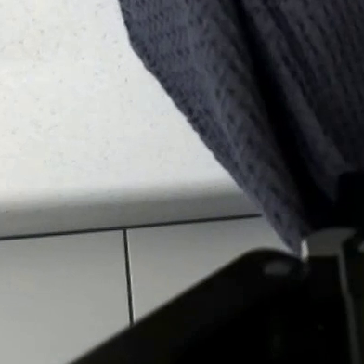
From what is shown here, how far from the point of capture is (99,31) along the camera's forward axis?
0.519 m

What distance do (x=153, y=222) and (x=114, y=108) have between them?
0.662 ft

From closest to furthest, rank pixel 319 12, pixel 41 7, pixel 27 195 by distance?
pixel 319 12
pixel 41 7
pixel 27 195

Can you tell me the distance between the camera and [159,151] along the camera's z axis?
65.3 centimetres

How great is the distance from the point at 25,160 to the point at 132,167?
99mm

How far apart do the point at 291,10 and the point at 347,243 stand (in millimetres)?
56

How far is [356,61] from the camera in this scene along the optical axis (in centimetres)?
15.3

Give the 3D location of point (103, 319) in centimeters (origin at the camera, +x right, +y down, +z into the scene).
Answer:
(-7.7, 13.8, 70.1)

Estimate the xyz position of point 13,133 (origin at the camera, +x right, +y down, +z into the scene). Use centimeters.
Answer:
(-14.5, -4.3, 60.6)

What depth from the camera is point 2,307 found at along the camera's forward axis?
0.703 m

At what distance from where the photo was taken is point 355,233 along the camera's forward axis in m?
0.131

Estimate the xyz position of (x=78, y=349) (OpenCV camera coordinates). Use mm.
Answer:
(-99, 162, 682)

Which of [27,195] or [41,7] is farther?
[27,195]

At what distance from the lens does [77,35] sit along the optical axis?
52.0 centimetres

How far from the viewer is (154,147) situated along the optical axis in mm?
647

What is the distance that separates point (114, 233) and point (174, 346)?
660 mm

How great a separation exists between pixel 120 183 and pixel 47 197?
0.242 feet

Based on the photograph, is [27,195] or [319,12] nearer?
[319,12]

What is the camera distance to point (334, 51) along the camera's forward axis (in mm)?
152

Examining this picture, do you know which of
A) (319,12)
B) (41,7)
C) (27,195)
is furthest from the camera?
(27,195)

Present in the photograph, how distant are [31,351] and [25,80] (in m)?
0.275

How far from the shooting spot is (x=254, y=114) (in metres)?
0.152
